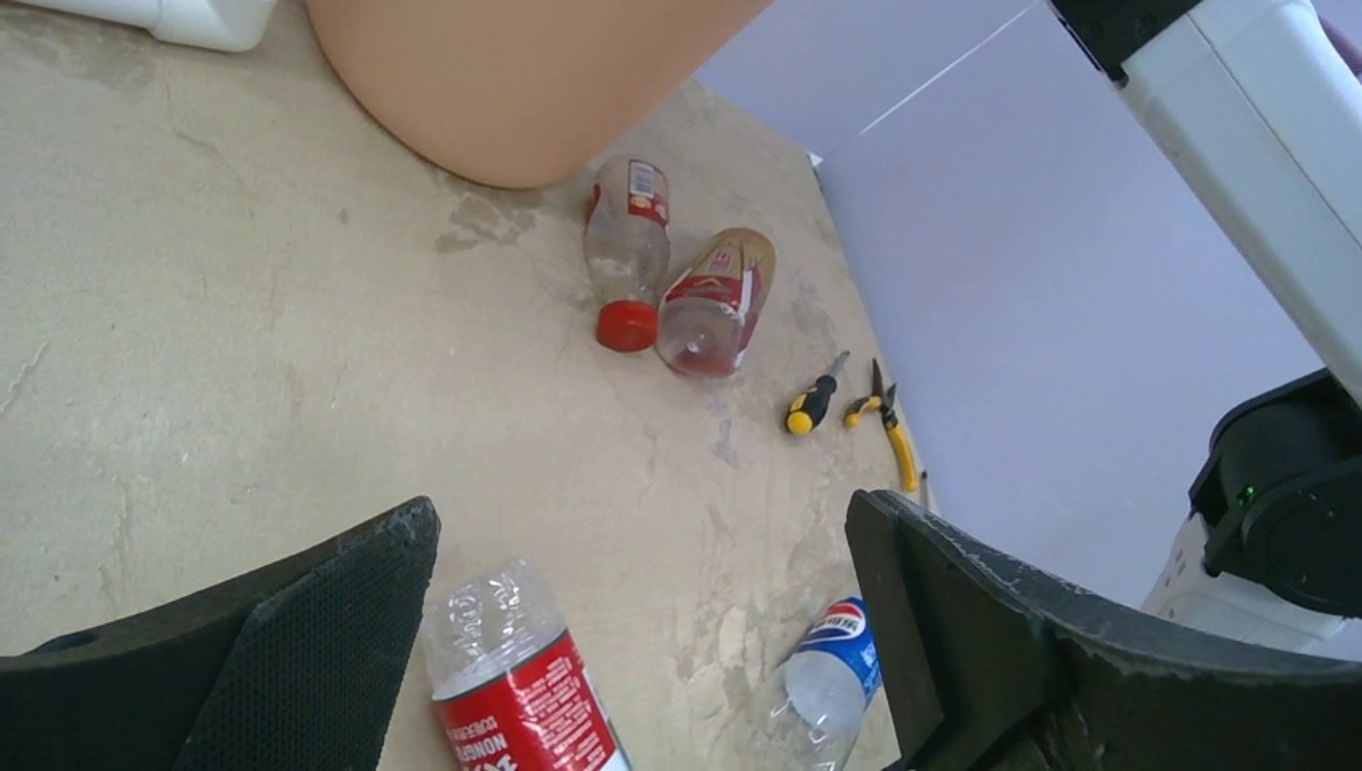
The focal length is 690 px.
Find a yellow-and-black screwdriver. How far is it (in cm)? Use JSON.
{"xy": [807, 413], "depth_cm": 59.1}
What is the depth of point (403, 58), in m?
0.363
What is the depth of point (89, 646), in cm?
7.2
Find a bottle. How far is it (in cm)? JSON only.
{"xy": [627, 217], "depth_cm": 48.4}
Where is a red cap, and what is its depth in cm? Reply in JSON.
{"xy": [627, 325], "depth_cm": 46.1}
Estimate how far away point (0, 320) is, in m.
0.247
